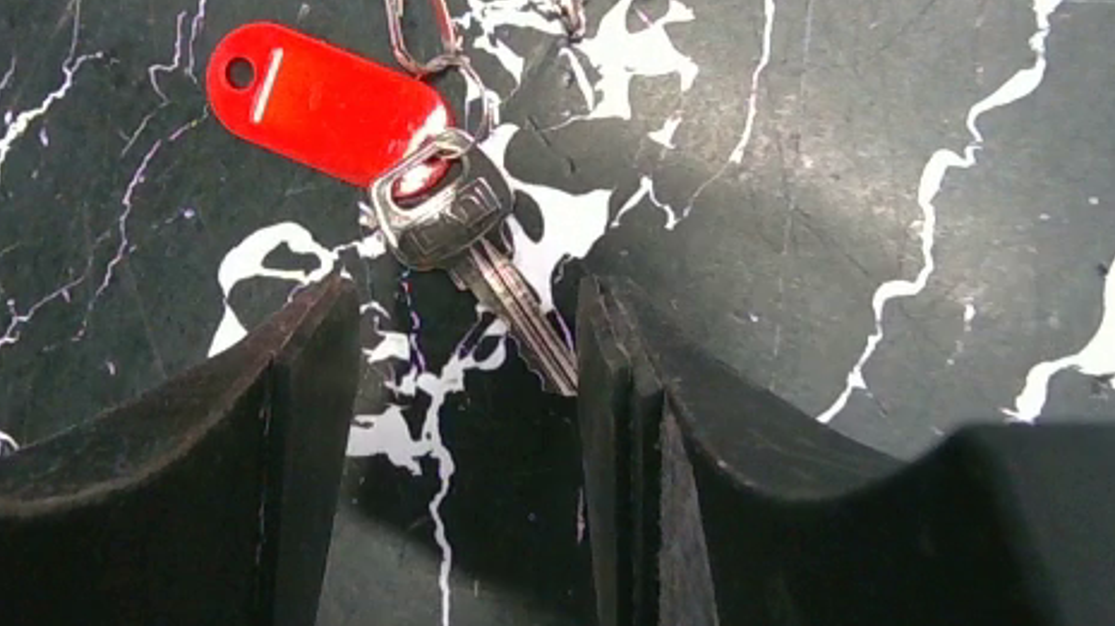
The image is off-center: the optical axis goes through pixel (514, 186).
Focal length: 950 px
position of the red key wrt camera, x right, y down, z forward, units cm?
-3.0, -1.3, 17.1
